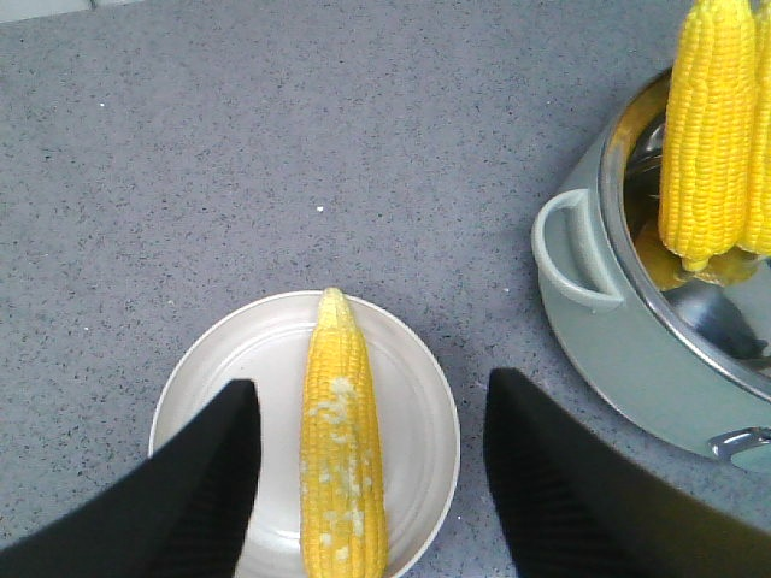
**Question:** A hand reaching in from which edge of the photo is more likely to knock the shallow round plate at (258, 343), left or right?
**Answer:** Left

**Question:** Is the pot at (676, 355) closer to the image's left edge than to its right edge?
**Answer:** No

**Question:** Splitting the photo down the middle, which half would be safe to throw away if the pot at (676, 355) is needed, right or left?
**Answer:** Left

